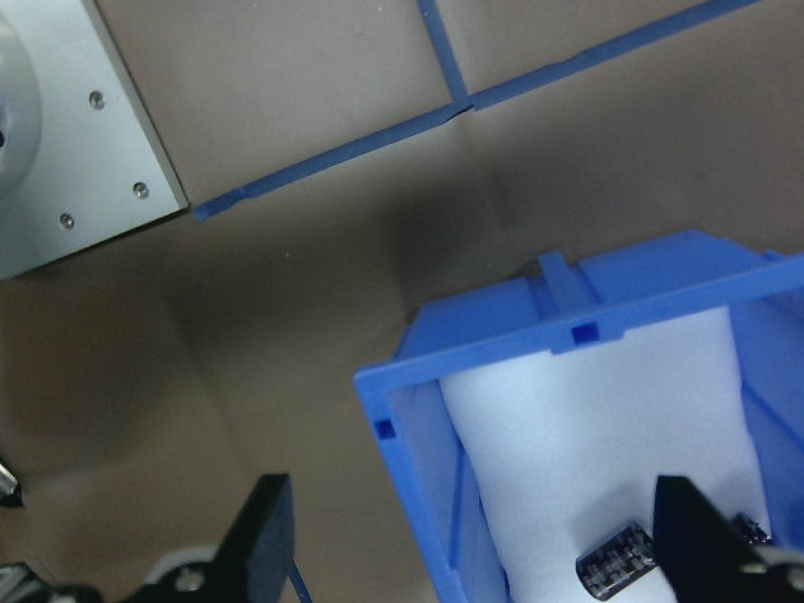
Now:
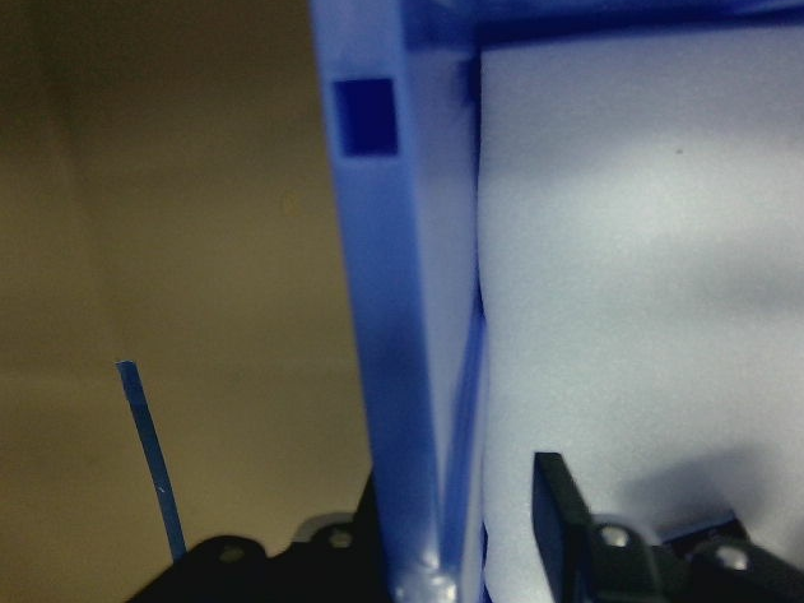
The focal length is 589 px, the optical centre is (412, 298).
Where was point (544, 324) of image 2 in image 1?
[517, 432]
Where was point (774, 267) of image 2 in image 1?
[627, 382]
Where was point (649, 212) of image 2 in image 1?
[555, 366]
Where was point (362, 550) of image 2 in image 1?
on the gripper
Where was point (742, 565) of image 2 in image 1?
on the gripper
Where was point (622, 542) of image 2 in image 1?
on the gripper
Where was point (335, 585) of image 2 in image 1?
on the gripper
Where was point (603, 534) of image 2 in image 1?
on the gripper
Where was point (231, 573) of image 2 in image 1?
on the gripper
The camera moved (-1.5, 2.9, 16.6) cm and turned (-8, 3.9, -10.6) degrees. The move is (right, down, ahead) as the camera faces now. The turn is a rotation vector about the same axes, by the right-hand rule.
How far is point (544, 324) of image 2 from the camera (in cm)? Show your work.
Same point in image 1: (517, 432)
Lens distortion: small
Without the rotation = (517, 432) rotated by (8, -3.9, 10.6) degrees = (456, 360)
Shift in x = 456 − 544 = -88 px
Pixels from centre = 456 − 412 = 44 px
Depth = (focal length × move right − pixels from centre × move ahead) / shift = (589 × (-1.5) − 44 × 16.6) / (-88) = (-883.5 − 730.4) / (-88) = -1613.9 / (-88) = 18.3 cm
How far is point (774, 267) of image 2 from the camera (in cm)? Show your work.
Same point in image 1: (627, 382)
Lens distortion: small
Without the rotation = (627, 382) rotated by (8, -3.9, 10.6) degrees = (569, 332)
Shift in x = 569 − 774 = -205 px
Pixels from centre = 569 − 412 = 157 px
Depth = (focal length × move right − pixels from centre × move ahead) / shift = (589 × (-1.5) − 157 × 16.6) / (-205) = (-883.5 − 2606.2) / (-205) = -3489.7 / (-205) = 17.0 cm
